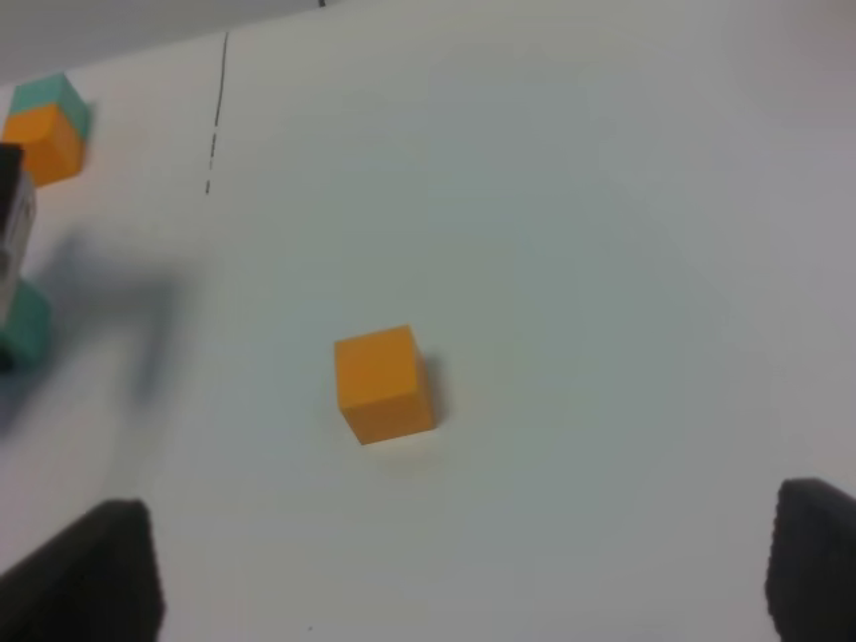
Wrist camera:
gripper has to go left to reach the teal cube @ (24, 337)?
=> yep
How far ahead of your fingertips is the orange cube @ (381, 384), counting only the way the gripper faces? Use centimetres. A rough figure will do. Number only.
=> 24
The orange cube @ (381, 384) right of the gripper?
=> nope
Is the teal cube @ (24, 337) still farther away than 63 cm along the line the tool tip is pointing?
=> nope
